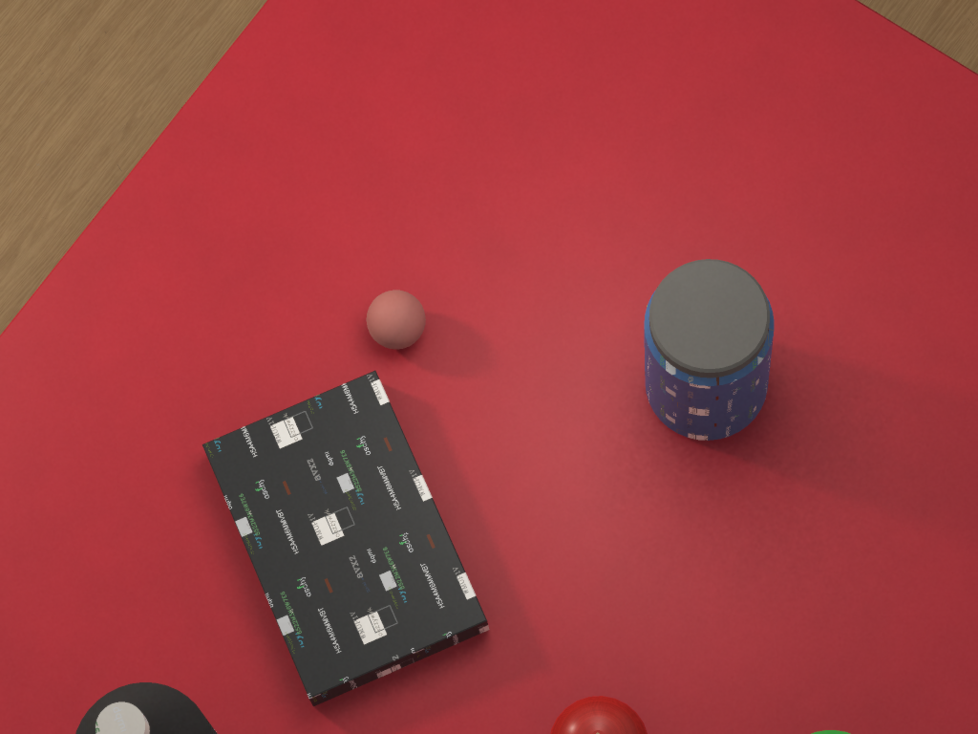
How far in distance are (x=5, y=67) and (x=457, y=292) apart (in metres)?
1.26

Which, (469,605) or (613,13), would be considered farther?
(613,13)

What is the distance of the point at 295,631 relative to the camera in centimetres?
205.8

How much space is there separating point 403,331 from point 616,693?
11.79 inches

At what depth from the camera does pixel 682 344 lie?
1979 millimetres

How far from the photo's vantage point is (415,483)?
2.09 m

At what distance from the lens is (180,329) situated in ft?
7.10

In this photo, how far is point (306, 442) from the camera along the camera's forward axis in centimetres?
210.1

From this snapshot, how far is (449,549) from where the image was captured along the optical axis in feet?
6.79

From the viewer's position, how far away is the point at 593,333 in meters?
2.15

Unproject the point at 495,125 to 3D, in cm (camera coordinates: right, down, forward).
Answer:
(0.5, -18.0, 220.1)

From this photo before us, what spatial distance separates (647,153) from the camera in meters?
2.19

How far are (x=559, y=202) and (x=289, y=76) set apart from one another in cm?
22.8

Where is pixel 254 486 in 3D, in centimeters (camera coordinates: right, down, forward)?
(-16.6, 8.5, 209.3)

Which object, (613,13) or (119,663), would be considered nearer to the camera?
(119,663)

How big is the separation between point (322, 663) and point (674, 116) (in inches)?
19.27

